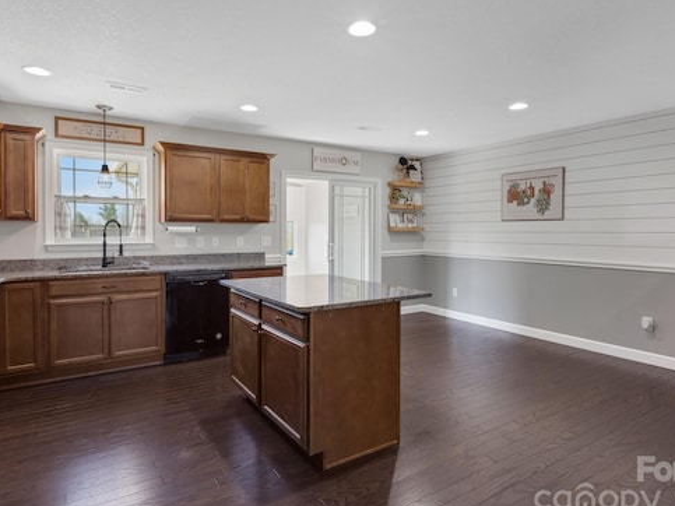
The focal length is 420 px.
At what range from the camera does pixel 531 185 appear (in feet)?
17.2

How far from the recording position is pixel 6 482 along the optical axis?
2.24 m

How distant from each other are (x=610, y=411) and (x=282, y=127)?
407cm

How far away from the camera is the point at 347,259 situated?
20.9 ft

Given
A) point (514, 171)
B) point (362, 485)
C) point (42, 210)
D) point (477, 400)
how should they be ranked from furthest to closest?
1. point (514, 171)
2. point (42, 210)
3. point (477, 400)
4. point (362, 485)

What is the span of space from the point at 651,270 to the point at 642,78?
6.27 feet

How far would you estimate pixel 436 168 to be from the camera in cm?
657

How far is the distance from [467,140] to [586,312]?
8.19 ft

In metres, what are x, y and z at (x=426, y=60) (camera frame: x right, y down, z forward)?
(0.63, -1.36, 2.94)

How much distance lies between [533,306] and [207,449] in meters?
4.20

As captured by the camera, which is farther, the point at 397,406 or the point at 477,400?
the point at 477,400

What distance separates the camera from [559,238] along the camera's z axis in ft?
16.4

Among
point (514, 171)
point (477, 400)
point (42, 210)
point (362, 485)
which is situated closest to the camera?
point (362, 485)

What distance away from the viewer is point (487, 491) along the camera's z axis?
7.25 ft

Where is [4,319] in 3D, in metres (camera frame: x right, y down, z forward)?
(-2.71, 0.54, 3.44)

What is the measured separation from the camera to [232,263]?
5.00 metres

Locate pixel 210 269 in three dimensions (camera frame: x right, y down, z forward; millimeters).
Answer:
(-1309, 159, 4344)

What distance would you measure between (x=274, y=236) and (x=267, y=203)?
54 cm

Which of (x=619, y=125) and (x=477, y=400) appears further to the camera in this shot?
(x=619, y=125)

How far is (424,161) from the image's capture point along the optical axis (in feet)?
22.2

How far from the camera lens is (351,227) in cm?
630

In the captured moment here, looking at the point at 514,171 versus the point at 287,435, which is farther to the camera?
the point at 514,171

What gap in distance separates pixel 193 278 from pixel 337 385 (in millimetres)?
2404
